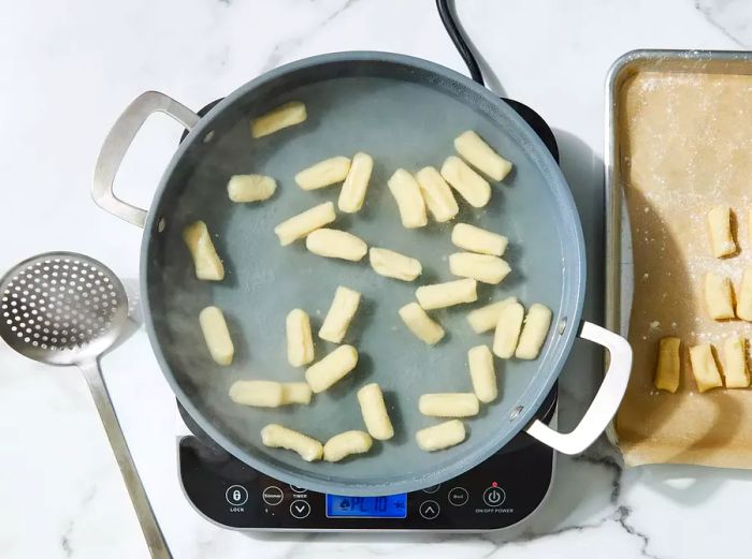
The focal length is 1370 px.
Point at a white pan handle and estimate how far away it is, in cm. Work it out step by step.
Location: (601, 399)
Opposite edges: (564, 453), (623, 338)
Apparent span = sqrt((623 - 564)^2 + (453 - 338)^2) = 129 px
Real span: about 9.0 cm
Depth = focal length * real span / apparent span = 1370 * 9.0 / 129 = 95.6 cm
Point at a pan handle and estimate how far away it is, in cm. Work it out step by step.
Location: (123, 145)
Opposite edges: (102, 208), (160, 93)
Apparent span = sqrt((160 - 102)^2 + (208 - 93)^2) = 129 px
Real span: about 9.2 cm
Depth = focal length * real span / apparent span = 1370 * 9.2 / 129 = 97.7 cm
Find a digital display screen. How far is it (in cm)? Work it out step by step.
Location: (367, 506)
Opposite edges: (327, 506), (406, 506)
Apparent span = 406 - 327 = 79 px
Real span: about 6.2 cm
Depth = focal length * real span / apparent span = 1370 * 6.2 / 79 = 107.5 cm
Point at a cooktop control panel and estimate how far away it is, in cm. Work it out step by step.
Location: (394, 512)
Opposite edges: (185, 493), (546, 489)
Apparent span = sqrt((546 - 185)^2 + (493 - 489)^2) = 361 px
Real span: about 28.2 cm
Depth = focal length * real span / apparent span = 1370 * 28.2 / 361 = 107.0 cm
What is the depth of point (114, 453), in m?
1.101
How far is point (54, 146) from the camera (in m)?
1.123
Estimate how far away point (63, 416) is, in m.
1.112
